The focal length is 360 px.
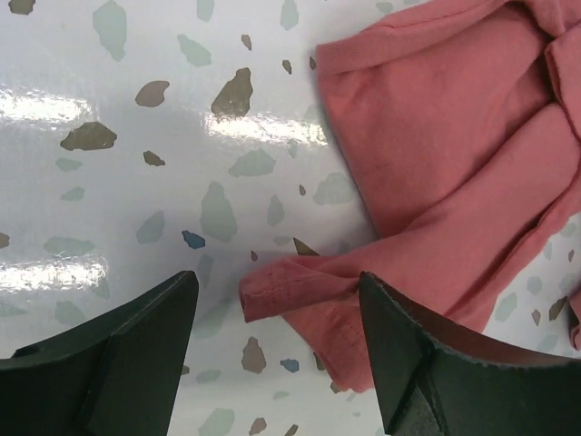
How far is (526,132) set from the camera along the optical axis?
6.99 inches

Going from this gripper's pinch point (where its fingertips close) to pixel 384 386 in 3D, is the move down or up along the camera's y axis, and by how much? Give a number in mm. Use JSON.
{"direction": "down", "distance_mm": 27}

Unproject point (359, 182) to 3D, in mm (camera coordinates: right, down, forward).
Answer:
(30, -19, 169)

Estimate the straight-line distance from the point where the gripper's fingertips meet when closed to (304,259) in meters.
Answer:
0.025

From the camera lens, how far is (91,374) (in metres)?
0.071

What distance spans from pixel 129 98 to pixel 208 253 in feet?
0.233

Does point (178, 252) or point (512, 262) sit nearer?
point (178, 252)

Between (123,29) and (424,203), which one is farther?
(424,203)

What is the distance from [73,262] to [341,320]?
4.85 inches

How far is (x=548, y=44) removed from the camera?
0.170m

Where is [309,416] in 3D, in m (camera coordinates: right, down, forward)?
(0.007, 0.109, 0.196)

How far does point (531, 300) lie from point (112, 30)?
281 mm

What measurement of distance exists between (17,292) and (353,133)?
0.501ft

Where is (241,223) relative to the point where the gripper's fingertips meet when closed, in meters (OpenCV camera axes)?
(-0.017, -0.023, 0.013)

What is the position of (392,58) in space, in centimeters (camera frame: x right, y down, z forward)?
(3.9, -6.7, 14.4)

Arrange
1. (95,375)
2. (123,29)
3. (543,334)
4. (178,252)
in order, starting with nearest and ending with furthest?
(95,375) → (123,29) → (178,252) → (543,334)

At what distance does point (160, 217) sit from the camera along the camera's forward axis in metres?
0.149

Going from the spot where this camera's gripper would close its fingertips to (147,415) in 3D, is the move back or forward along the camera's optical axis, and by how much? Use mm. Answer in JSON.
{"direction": "back", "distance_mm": 50}

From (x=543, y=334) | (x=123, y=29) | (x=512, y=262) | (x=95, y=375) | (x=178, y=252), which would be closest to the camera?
(x=95, y=375)

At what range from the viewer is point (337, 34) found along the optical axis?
0.157 meters

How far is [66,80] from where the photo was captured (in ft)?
0.422

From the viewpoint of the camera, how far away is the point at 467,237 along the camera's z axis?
166 millimetres

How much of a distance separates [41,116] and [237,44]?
79 mm

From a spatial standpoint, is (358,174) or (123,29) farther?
(358,174)

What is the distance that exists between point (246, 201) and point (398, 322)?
90 mm

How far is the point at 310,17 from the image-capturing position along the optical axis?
15.2cm

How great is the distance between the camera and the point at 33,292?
0.139m
